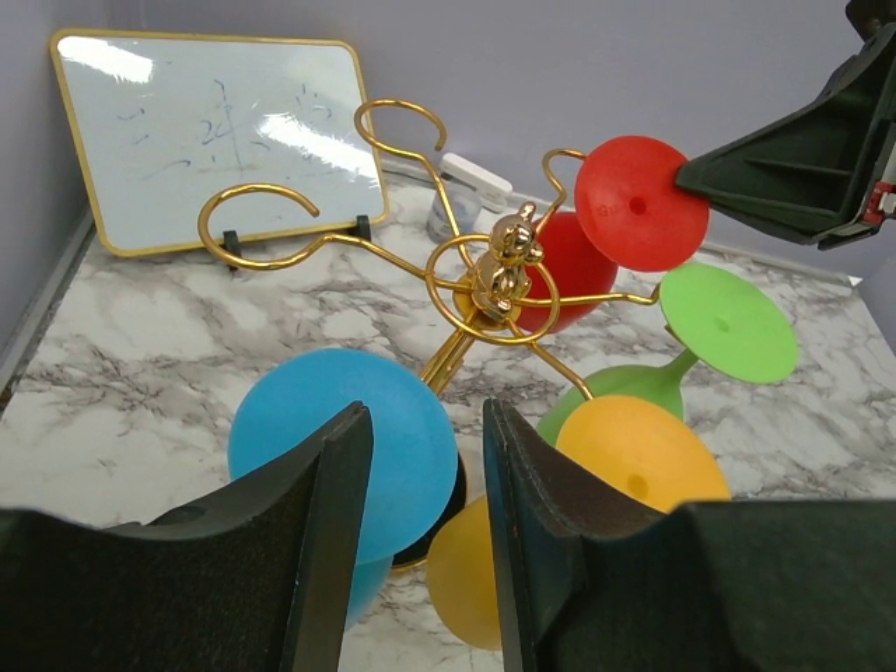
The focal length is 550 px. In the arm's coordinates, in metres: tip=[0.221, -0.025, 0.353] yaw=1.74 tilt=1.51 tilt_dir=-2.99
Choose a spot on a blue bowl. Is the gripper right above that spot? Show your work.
Blue bowl: pixel (312, 385)
Going straight down, the gripper lands at: (395, 469)
Gap right in the picture ≈ -0.030 m
Gap up in the picture ≈ 0.026 m
Picture right, in the arm's axes = (cos(yaw), sin(yaw)) = (cos(1.74), sin(1.74)) = (-0.168, 0.986)
Picture up, in the arm's axes = (-sin(yaw), cos(yaw)) = (-0.986, -0.168)
Move = gap right × picture right + gap up × picture up = -0.030 × (-0.168, 0.986) + 0.026 × (-0.986, -0.168) = (-0.021, -0.034) m
New position = tip + move = (0.221, -0.025) + (-0.021, -0.034) = (0.200, -0.059) m
Length of the move = √((-0.021)² + (-0.034)²) = 0.040 m
Lined up (within 0.02 m)? 0.040 ≥ 0.02, so no
